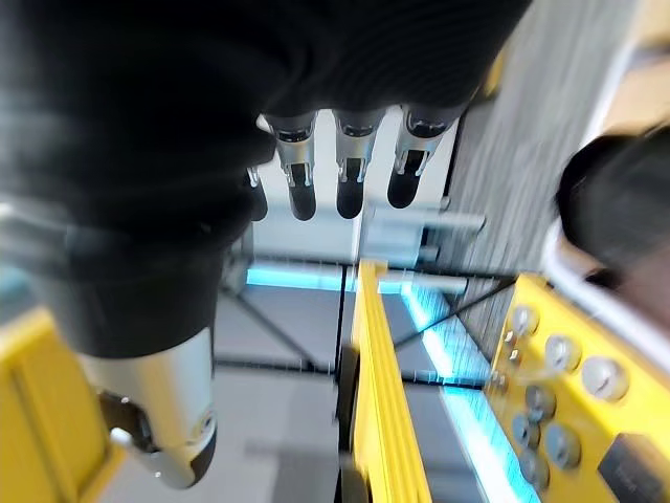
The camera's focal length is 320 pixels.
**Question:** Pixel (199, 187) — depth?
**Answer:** about 5.6 centimetres

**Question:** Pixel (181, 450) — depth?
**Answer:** about 10.4 centimetres

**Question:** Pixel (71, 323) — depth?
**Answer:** about 6.3 centimetres

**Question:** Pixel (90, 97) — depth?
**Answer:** about 3.9 centimetres

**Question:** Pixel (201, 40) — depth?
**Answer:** about 3.6 centimetres

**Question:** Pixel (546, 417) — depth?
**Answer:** about 73.6 centimetres

